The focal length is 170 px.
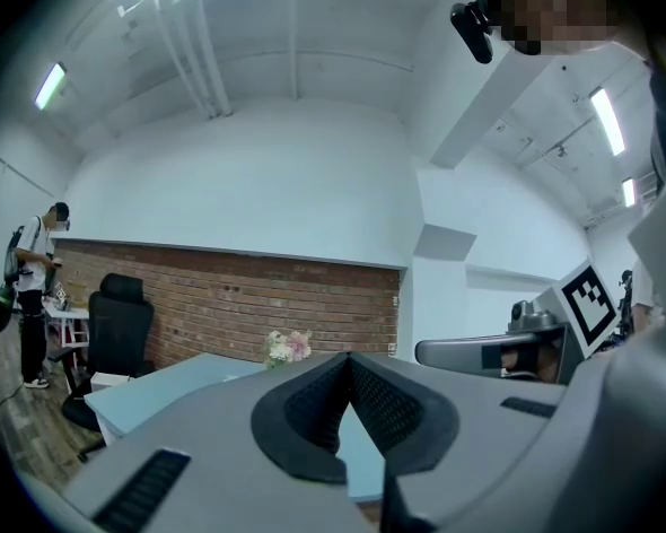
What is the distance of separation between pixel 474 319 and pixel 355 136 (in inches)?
72.02

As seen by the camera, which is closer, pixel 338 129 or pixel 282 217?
pixel 282 217

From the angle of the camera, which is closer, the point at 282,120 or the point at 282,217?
the point at 282,217

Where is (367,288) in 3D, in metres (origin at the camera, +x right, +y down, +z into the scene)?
(0.225, 0.145, 1.097)

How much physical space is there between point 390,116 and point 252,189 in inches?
61.26

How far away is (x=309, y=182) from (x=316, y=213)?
0.835ft

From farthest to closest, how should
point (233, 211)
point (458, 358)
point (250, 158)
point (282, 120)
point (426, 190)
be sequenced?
1. point (282, 120)
2. point (250, 158)
3. point (233, 211)
4. point (426, 190)
5. point (458, 358)

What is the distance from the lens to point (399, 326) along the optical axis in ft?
3.383

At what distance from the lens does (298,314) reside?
103.1 centimetres

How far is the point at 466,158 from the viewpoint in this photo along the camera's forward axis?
1.296 m

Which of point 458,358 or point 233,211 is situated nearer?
point 458,358

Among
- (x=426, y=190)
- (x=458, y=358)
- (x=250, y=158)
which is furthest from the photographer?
(x=250, y=158)

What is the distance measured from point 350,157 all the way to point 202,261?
1317 millimetres

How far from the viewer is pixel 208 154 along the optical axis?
1.111 m

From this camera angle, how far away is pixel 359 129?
1272mm

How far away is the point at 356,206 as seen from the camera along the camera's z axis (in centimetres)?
107.4

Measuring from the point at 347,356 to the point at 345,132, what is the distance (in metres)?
1.663

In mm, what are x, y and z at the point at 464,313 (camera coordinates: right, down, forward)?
(831, 299, 886)

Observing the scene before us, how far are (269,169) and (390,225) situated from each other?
3.049 ft

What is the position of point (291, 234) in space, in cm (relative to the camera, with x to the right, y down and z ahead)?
(-24.6, -19.2, 100.1)

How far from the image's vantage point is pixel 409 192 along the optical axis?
1.020 m

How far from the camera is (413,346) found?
2.749ft

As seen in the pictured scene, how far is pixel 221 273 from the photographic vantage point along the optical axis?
1049 mm
